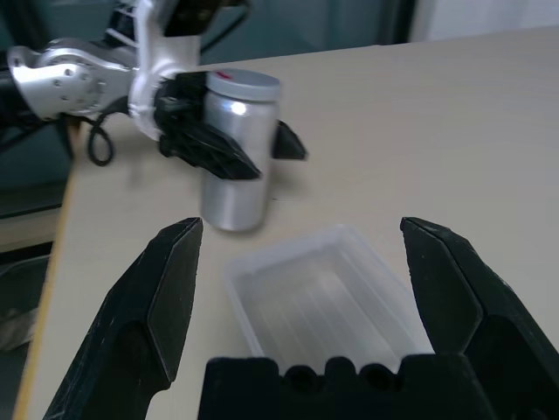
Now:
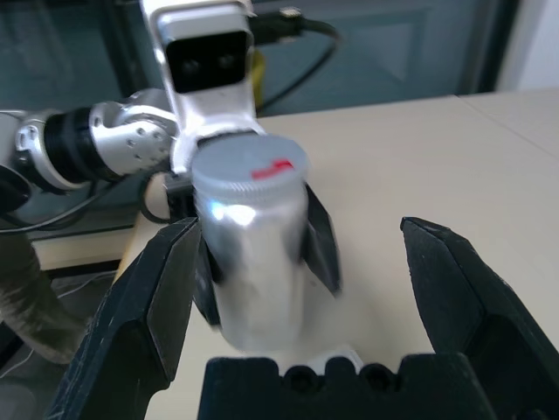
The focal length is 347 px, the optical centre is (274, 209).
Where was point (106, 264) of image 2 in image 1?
[23, 251]
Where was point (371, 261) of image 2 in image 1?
[306, 199]
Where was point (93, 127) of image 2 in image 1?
[14, 67]
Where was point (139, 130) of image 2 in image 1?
[66, 71]
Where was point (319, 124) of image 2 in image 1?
hidden
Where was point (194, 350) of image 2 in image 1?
hidden
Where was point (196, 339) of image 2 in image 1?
hidden
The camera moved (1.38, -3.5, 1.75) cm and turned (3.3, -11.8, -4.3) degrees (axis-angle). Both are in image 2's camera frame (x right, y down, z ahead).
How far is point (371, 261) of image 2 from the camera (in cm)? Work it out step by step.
In image 1: (306, 199)
Lens distortion: small
Without the rotation = (306, 199) rotated by (-3.3, 11.8, 4.3) degrees = (380, 224)
Disparity in y = 224 - 261 = -37 px
Pixels from centre = 224 - 209 = 15 px
Depth = (focal length · move down - pixels from centre · move ahead) / disparity = (347 · (-3.5) - 15 · 1.75) / (-37) = (-1214.5 - 26.25) / (-37) = -1240.75 / (-37) = 33.5 cm
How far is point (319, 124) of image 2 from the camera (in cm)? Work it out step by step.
In image 1: hidden, so can't triangulate
Estimated depth ≈ 66.1 cm
